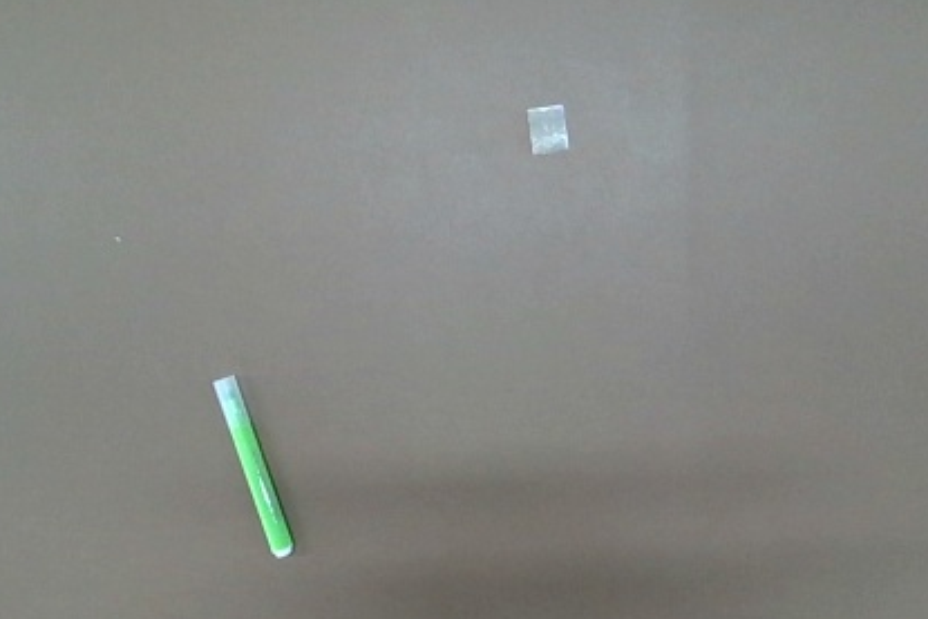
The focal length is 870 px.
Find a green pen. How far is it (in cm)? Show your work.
Pixel: (235, 412)
Edge pixels: (224, 378), (285, 555)
Apparent size = √((285 − 224)² + (555 − 378)²) = 187 px
Real size ≈ 13.1 cm
Depth = focal length × real size ÷ apparent size = 870 × 13.1 ÷ 187 = 60.9 cm
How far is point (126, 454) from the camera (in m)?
0.61
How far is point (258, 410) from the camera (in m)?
0.60
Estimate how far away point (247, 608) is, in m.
0.62
